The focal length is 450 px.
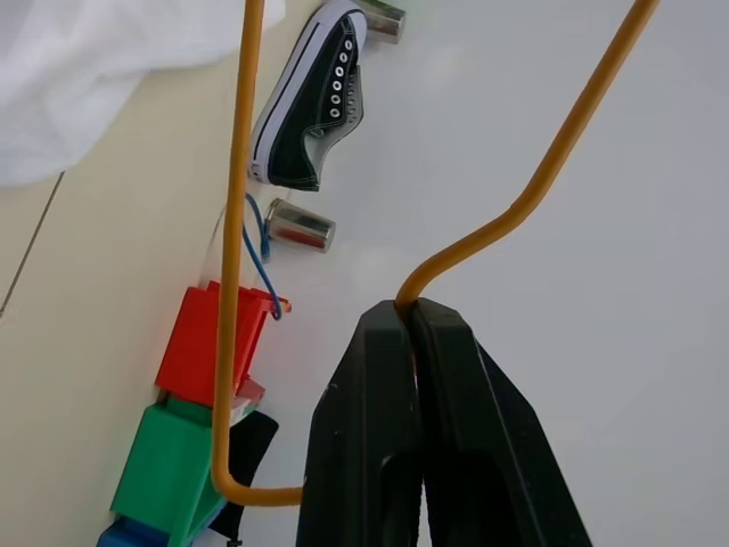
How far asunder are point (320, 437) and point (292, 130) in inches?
17.32

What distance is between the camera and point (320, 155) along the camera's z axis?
50.2 centimetres

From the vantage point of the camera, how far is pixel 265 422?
1.905ft

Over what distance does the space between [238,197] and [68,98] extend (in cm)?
16.3

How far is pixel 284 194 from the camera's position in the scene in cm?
60.5

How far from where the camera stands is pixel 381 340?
7.4 centimetres

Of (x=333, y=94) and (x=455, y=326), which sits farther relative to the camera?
(x=333, y=94)

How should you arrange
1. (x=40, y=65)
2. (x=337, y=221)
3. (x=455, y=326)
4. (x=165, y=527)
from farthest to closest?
(x=337, y=221)
(x=165, y=527)
(x=40, y=65)
(x=455, y=326)

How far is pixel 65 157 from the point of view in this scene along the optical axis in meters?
0.21

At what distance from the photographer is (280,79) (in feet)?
1.52

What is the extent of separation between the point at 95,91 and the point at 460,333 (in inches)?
9.09

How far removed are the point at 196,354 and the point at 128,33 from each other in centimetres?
28.2

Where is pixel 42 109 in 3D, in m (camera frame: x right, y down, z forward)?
(-0.140, -0.072, 0.195)

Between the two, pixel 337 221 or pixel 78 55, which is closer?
pixel 78 55

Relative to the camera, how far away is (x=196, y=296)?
43.1cm

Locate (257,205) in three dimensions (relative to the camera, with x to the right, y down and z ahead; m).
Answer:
(-0.121, -0.080, 0.536)

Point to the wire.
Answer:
(232,228)

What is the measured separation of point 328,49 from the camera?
492 millimetres
